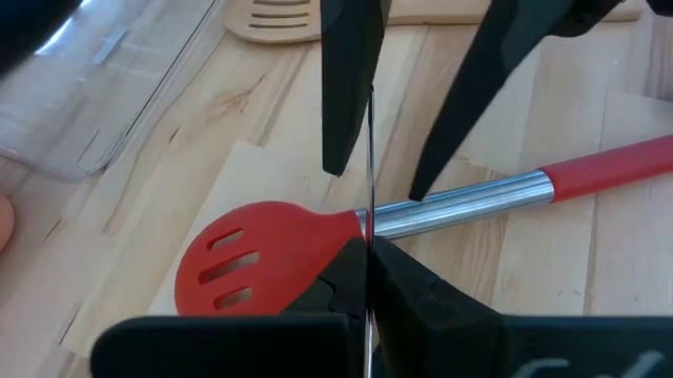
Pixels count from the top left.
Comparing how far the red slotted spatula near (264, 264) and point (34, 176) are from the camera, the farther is point (34, 176).
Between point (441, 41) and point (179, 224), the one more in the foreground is point (179, 224).
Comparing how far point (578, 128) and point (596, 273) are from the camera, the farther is point (578, 128).
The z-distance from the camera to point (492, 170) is 203 mm.
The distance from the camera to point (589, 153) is 202 mm.
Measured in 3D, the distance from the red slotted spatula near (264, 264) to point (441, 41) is 199 mm.
